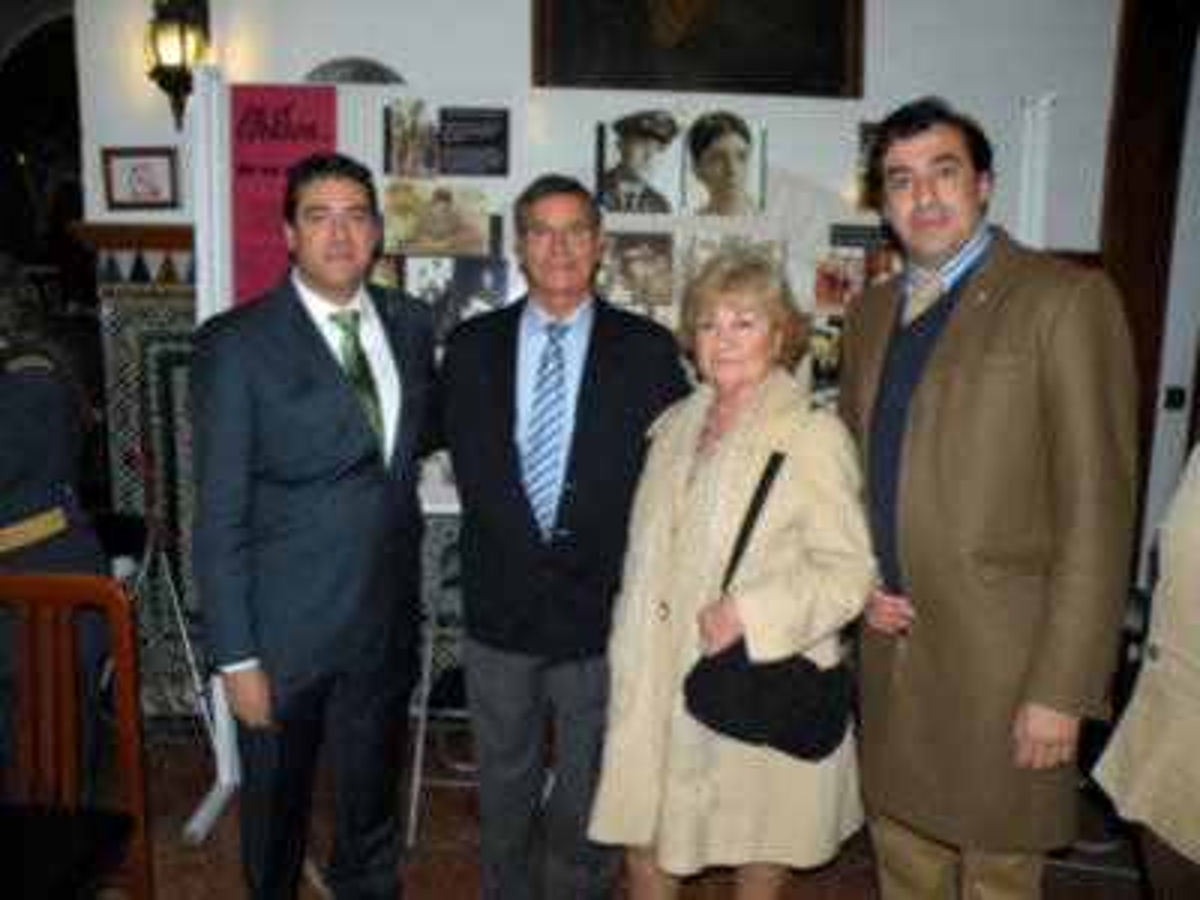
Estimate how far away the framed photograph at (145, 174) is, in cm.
311.2
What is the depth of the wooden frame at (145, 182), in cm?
311.2
